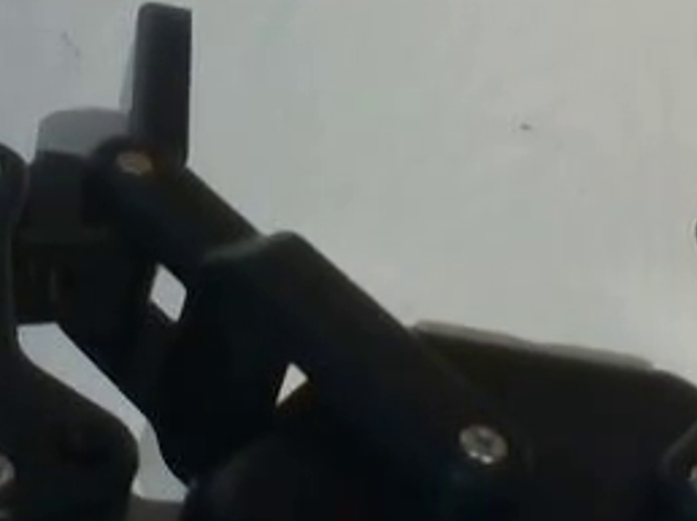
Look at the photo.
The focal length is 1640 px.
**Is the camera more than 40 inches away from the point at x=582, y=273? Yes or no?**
No

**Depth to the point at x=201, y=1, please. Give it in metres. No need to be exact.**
0.51 metres

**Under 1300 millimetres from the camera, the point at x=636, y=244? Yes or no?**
Yes

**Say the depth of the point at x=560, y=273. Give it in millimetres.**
590 millimetres

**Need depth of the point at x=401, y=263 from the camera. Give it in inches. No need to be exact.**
23 inches

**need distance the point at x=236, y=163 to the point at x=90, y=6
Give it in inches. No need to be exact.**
3 inches

